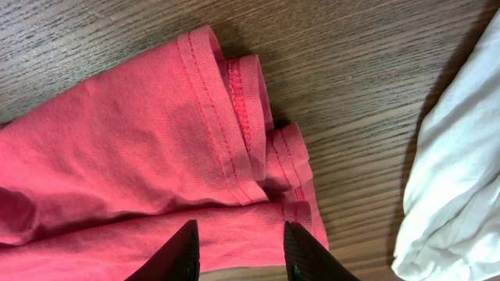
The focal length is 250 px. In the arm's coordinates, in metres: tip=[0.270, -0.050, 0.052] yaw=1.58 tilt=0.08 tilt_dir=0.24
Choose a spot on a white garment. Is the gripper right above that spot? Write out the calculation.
White garment: at (447, 250)
Going straight down, the gripper lands at: (246, 173)
Gap right in the image ≈ 0.139 m
Gap up in the image ≈ -0.075 m
Image right, in the arm's axes = (cos(yaw), sin(yaw)) = (cos(1.58), sin(1.58)) = (-0.009, 1.000)
Image up, in the arm's axes = (-sin(yaw), cos(yaw)) = (-1.000, -0.009)
Move = gap right × image right + gap up × image up = 0.139 × (-0.009, 1.000) + (-0.075) × (-1.000, -0.009) = (0.074, 0.140) m
New position = tip + move = (0.270, -0.050) + (0.074, 0.140) = (0.344, 0.090) m
Length of the move = √(0.074² + 0.140²) = 0.158 m
Lined up (within 0.02 m)? 0.158 ≥ 0.02, so no
